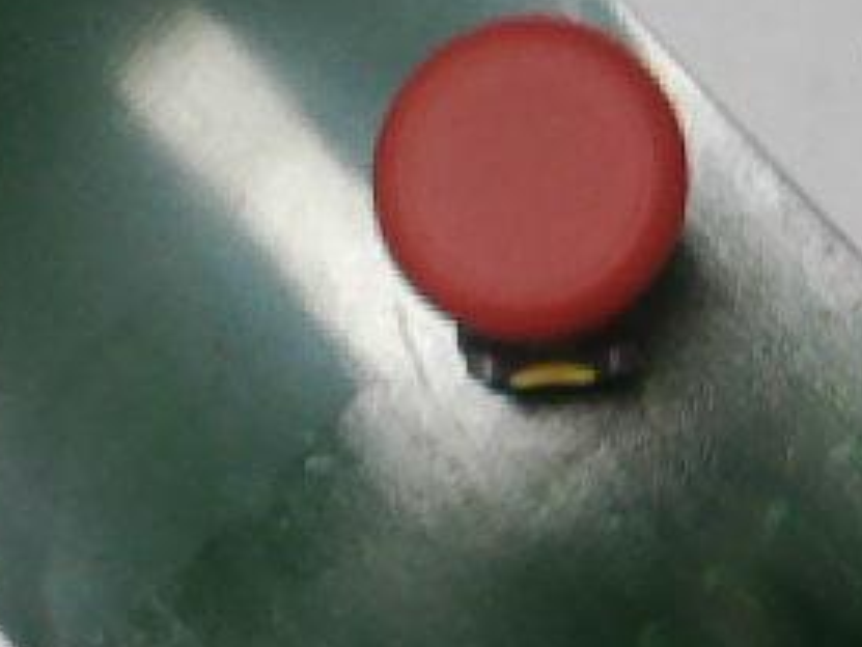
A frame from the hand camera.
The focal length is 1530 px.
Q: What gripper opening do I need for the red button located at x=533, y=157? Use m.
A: 0.040 metres
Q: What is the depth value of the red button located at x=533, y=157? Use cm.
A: 19.6 centimetres
